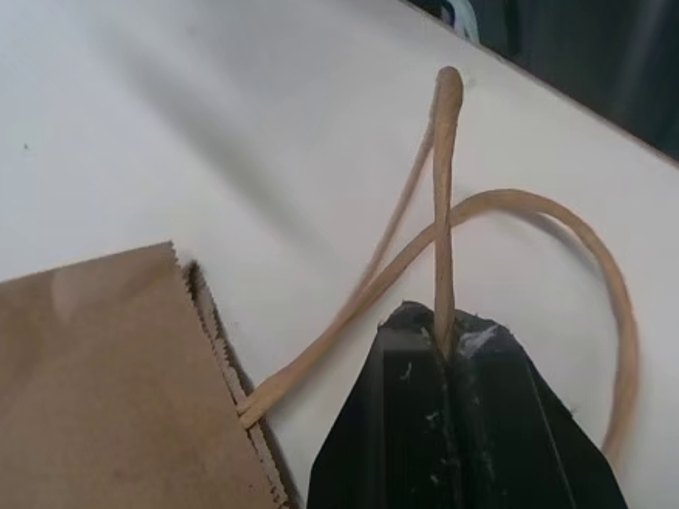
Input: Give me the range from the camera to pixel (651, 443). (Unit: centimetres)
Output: Maybe 11.1 cm.
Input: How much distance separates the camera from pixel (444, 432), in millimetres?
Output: I'd estimate 66 mm.
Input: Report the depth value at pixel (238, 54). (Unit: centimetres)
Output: 22.3 cm or so.
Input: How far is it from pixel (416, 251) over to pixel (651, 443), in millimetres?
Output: It comes to 66 mm.
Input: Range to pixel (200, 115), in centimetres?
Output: The camera is 22.2 cm from pixel (200, 115).
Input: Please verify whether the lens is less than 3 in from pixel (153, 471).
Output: no
